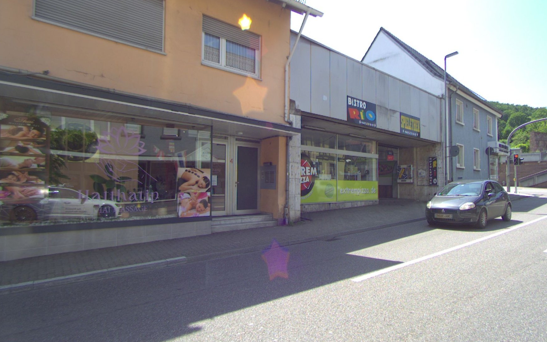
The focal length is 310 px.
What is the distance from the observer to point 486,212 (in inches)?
389

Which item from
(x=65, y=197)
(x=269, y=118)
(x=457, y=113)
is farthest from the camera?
(x=457, y=113)

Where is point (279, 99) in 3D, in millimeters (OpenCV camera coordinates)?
(204, -2192, 9847)

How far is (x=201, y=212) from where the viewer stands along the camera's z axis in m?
8.08

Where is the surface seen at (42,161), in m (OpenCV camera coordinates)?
(-4.47, -0.17, 5.99)

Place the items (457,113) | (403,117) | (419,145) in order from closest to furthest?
(403,117) → (419,145) → (457,113)

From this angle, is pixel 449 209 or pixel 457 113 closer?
pixel 449 209

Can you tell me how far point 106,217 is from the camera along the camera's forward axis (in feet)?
21.9

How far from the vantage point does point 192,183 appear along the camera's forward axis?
792cm

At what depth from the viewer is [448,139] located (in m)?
18.6

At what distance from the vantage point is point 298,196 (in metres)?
10.2

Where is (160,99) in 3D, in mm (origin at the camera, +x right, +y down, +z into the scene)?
(-2705, -1649, 7423)

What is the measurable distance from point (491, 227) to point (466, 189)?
3046 millimetres

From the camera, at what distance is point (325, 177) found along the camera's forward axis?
1330cm

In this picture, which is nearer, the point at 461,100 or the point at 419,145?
the point at 419,145

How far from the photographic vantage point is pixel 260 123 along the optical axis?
334 inches

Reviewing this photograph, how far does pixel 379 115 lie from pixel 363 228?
6.17 metres

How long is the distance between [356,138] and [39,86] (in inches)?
538

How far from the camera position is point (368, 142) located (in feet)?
52.3

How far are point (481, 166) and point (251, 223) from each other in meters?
21.3

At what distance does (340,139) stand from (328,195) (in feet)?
13.3

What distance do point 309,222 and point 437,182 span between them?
11539 mm

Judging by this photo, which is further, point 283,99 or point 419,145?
point 419,145
